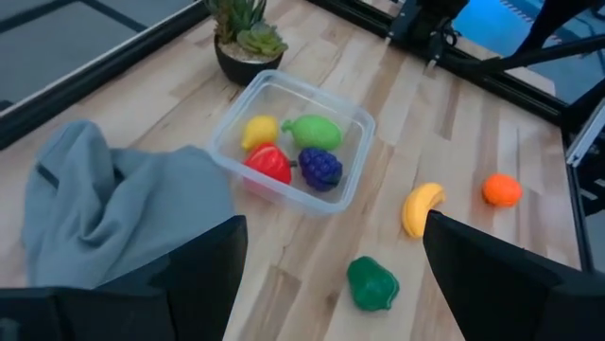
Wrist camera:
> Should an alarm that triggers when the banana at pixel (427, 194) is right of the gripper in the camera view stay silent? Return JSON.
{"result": "no"}
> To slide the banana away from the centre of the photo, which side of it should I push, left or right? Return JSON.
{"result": "left"}
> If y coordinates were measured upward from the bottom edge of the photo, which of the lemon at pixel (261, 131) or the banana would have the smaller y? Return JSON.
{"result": "the banana"}
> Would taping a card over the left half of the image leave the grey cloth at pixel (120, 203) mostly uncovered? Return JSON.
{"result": "no"}
